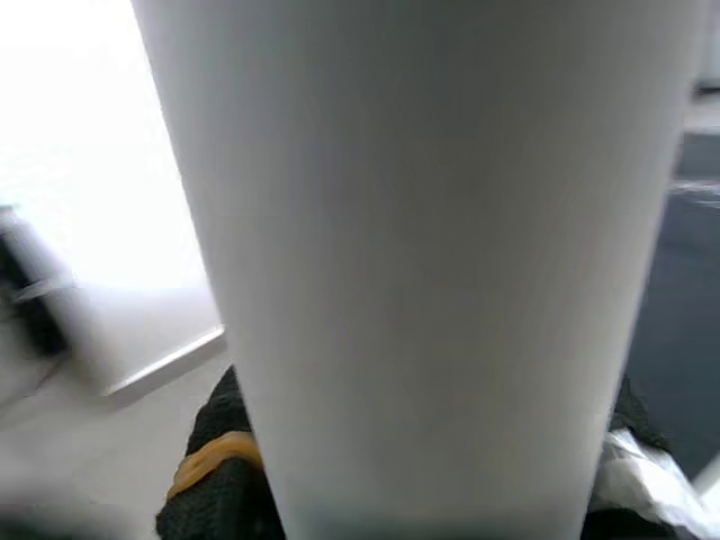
* **camera-to-leg located at (x=428, y=258) distance:** 4.3 cm
* **the spot at (x=281, y=155) camera depth:** 4.1 cm
* **the spot at (x=324, y=380) camera distance:** 5.1 cm
* **the spot at (x=367, y=191) range from camera:** 4.1 cm
* **range to the spot at (x=203, y=147):** 4.5 cm
